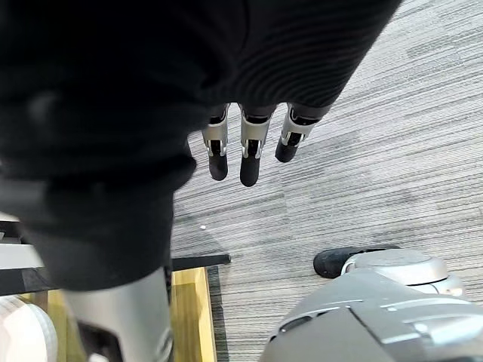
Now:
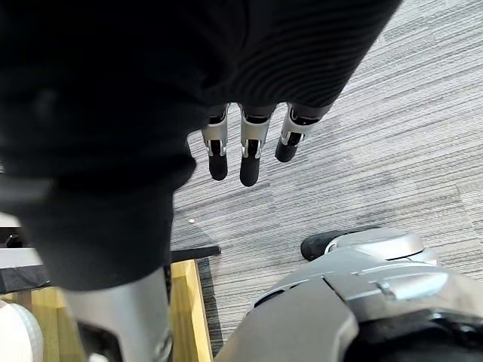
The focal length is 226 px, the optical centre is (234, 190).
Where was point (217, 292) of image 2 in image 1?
[225, 301]
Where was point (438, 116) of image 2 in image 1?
[462, 136]
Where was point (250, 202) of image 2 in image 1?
[263, 212]
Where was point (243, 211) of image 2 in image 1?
[255, 221]
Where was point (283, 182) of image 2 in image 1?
[297, 194]
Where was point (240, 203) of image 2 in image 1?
[253, 212]
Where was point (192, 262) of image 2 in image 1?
[202, 269]
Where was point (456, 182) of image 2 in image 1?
[479, 204]
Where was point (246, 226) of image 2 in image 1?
[257, 236]
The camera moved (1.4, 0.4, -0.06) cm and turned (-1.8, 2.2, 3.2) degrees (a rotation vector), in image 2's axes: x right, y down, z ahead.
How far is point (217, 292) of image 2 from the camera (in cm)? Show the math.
Same point in image 1: (225, 301)
Lens distortion: small
Corrected for the turn = (225, 301) rotated by (1.8, -2.2, -3.2) degrees = (222, 293)
Shift in x = 222 - 217 = 5 px, too small to triangulate
Depth by eye ~ 60.2 cm
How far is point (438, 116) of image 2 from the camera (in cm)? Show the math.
Same point in image 1: (462, 136)
Lens distortion: small
Corrected for the turn = (462, 136) rotated by (1.8, -2.2, -3.2) degrees = (444, 118)
Shift in x = 444 - 438 = 6 px, too small to triangulate
Depth by eye ~ 47.0 cm
